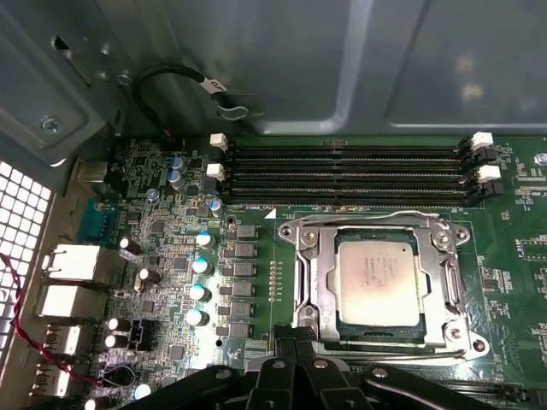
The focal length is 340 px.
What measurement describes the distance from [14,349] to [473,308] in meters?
0.214

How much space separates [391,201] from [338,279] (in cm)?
5.5

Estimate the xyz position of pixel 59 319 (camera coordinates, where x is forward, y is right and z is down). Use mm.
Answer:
(160, -103, 53)

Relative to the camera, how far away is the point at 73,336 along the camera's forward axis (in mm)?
163

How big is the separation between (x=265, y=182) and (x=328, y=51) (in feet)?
0.252

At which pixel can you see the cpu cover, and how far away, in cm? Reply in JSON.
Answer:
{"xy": [438, 295], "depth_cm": 16.4}

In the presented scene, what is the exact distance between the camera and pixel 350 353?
16.3 cm

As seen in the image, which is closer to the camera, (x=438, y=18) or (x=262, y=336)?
(x=438, y=18)

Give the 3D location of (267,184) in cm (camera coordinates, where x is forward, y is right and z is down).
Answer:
(19.7, -0.4, -1.5)

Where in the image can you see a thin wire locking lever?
(367, 216)

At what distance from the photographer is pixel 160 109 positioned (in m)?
0.194

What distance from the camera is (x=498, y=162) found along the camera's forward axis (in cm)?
19.5

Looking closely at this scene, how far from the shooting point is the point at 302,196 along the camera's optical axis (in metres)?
0.193

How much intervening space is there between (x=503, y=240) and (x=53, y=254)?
9.10 inches

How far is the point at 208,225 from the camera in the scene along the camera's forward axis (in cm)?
19.5

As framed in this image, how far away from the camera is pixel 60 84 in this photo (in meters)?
0.137

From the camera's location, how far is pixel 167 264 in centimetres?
18.9

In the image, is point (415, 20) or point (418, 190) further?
point (418, 190)

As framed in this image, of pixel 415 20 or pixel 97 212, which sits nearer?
pixel 415 20
